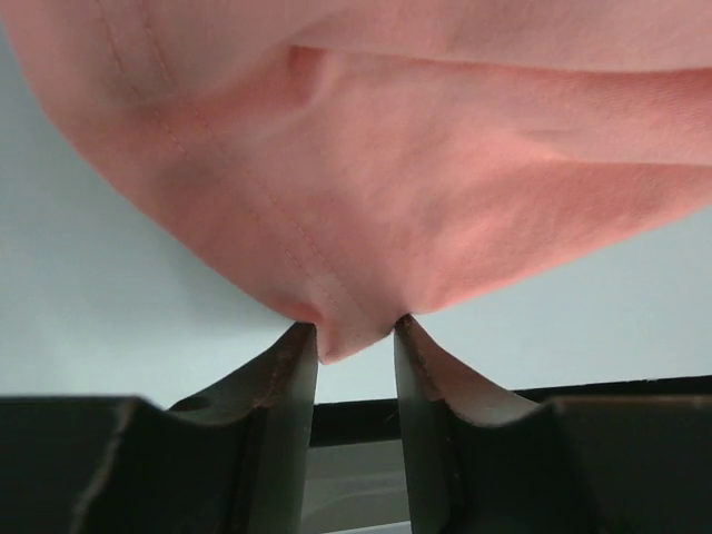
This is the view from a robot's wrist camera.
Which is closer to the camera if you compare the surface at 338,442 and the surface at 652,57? The surface at 652,57 is the nearer one.
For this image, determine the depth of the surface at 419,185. Around 0.114 meters.
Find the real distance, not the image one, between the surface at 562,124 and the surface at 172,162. Roughly 0.093 meters in a straight line.
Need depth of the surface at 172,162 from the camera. Depth: 0.099 meters.
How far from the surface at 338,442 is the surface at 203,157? Roughly 0.161 meters.
